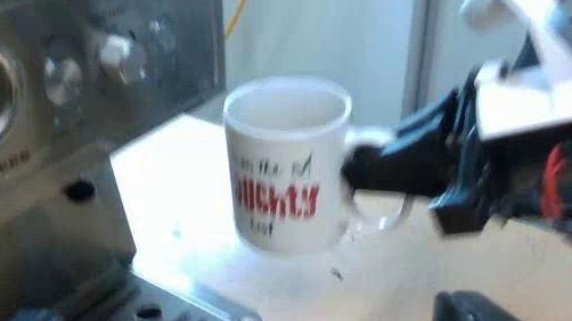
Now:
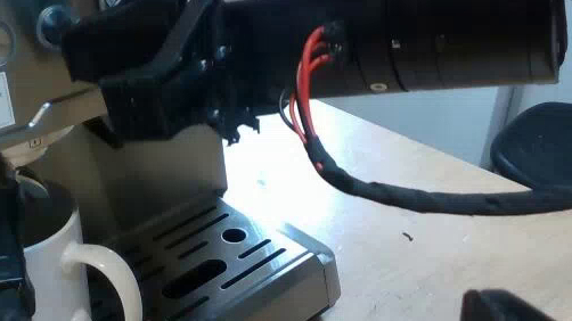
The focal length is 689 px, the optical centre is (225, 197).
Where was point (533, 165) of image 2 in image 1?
hidden
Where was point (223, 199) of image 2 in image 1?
[132, 268]
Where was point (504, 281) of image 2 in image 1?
hidden
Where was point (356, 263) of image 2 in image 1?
[287, 314]
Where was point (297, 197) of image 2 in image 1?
[218, 243]
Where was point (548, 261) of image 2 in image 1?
[483, 281]
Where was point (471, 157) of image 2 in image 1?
hidden
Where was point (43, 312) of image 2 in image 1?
out of view
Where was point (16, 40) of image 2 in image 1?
out of view
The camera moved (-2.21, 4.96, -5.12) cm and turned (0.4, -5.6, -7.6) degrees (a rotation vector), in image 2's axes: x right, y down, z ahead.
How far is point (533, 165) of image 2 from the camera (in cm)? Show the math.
Match in image 1: hidden, so can't triangulate
Depth ≈ 107.5 cm
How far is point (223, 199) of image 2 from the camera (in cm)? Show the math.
Match in image 1: (132, 268)
Lens distortion: small
Corrected for the turn = (132, 268) rotated by (-0.4, 5.6, 7.6) degrees = (191, 264)
Shift in y = 264 − 199 = 65 px
Pixels from centre = 264 − 197 = 67 px
Depth = (focal length × move down − pixels from centre × move ahead) / shift = (689 × 4.96 − 67 × (-5.12)) / 65 = (3417.44 − (-343.04)) / 65 = 3760.48 / 65 = 57.9 cm
